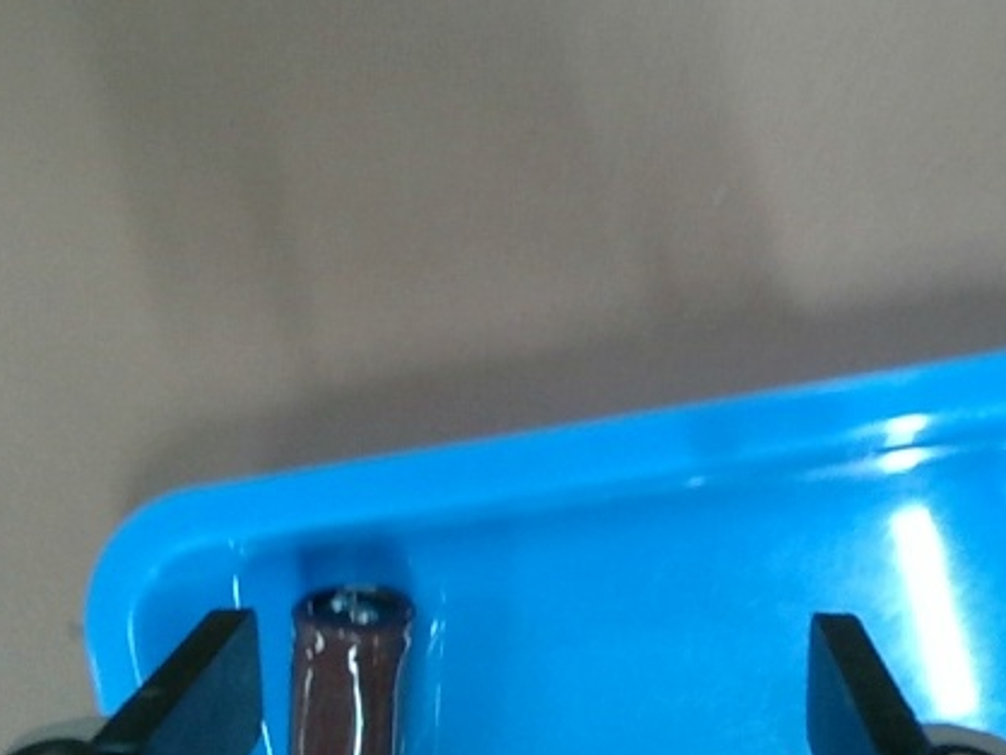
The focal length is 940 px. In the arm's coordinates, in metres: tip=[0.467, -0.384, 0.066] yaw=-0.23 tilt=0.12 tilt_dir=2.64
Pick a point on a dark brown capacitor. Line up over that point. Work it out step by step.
Dark brown capacitor: at (350, 727)
Where the gripper would land: (585, 543)
Gap right in the image ≈ -0.054 m
Gap up in the image ≈ -0.037 m
Image right, in the arm's axes = (cos(yaw), sin(yaw)) = (cos(-0.23), sin(-0.23)) = (0.974, -0.228)
Image up, in the arm's axes = (-sin(yaw), cos(yaw)) = (0.228, 0.974)
Move = gap right × image right + gap up × image up = -0.054 × (0.974, -0.228) + (-0.037) × (0.228, 0.974) = (-0.061, -0.024) m
Goal = tip + move = (0.467, -0.384) + (-0.061, -0.024) = (0.406, -0.408) m
Length of the move = √((-0.061)² + (-0.024)²) = 0.066 m
Lined up to begin with (within 0.02 m)? 0.066 ≥ 0.02, so no
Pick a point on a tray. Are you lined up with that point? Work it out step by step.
Tray: at (971, 520)
Where the gripper would land: (585, 543)
Gap right in the image ≈ 0.094 m
Gap up in the image ≈ 0.007 m
Image right, in the arm's axes = (cos(yaw), sin(yaw)) = (cos(-0.23), sin(-0.23)) = (0.974, -0.228)
Image up, in the arm's axes = (-sin(yaw), cos(yaw)) = (0.228, 0.974)
Move = gap right × image right + gap up × image up = 0.094 × (0.974, -0.228) + 0.007 × (0.228, 0.974) = (0.093, -0.015) m
Goal = tip + move = (0.467, -0.384) + (0.093, -0.015) = (0.560, -0.399) m
Length of the move = √(0.093² + (-0.015)²) = 0.094 m
Lined up (within 0.02 m)? 0.094 ≥ 0.02, so no
